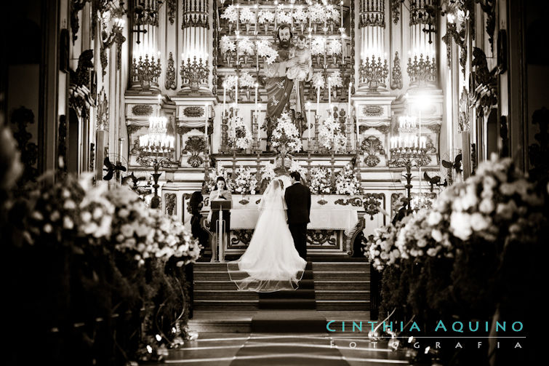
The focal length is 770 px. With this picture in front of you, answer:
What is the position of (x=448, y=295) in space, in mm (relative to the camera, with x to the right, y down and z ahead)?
(1606, 1041, 7160)

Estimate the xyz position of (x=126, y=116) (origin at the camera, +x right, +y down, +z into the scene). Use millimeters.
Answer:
(-3703, -1652, 19344)

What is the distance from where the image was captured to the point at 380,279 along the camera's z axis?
12516mm

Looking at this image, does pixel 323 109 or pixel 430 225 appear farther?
pixel 323 109

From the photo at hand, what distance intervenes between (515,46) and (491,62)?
1.93m

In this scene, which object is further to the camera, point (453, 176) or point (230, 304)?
point (453, 176)

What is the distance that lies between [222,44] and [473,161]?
28.8 ft

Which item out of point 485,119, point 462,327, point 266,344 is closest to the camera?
point 462,327

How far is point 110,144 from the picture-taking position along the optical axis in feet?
58.6

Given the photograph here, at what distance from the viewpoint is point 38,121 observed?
10719 mm

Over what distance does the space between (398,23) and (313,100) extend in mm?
2957

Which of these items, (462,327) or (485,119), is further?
(485,119)

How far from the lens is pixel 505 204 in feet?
20.5

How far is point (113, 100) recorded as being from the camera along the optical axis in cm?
1811

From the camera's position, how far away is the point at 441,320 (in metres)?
8.25

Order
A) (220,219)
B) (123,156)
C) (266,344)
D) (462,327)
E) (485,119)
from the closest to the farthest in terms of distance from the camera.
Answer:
(462,327) → (266,344) → (485,119) → (220,219) → (123,156)

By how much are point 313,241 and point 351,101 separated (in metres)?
4.48

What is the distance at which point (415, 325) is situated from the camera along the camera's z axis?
30.2ft

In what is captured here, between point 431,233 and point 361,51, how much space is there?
12.7 metres

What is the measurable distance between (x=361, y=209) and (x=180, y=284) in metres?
7.42

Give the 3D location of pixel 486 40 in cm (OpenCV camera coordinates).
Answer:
(362, -243, 1320)

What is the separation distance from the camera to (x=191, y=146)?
19.6m

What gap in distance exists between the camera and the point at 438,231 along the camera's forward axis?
7.37 meters
